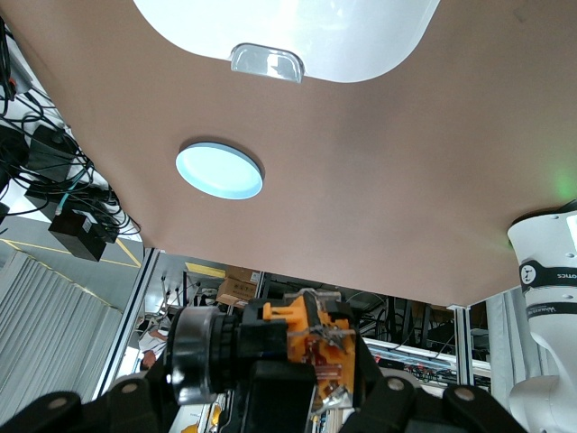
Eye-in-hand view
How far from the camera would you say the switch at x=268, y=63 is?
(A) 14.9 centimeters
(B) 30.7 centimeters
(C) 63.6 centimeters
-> (B) 30.7 centimeters
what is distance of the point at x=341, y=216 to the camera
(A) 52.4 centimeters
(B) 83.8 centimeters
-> (B) 83.8 centimeters
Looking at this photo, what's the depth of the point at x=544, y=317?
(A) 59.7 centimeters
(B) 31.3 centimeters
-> (A) 59.7 centimeters
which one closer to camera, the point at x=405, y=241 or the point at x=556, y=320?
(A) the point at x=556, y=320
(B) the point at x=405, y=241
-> (A) the point at x=556, y=320
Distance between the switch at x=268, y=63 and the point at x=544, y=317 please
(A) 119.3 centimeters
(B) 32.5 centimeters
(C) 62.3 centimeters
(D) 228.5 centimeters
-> (C) 62.3 centimeters
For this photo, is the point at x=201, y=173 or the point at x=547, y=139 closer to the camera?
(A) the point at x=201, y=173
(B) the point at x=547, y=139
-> (B) the point at x=547, y=139
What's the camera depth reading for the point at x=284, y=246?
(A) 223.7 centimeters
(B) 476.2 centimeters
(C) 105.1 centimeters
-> (C) 105.1 centimeters
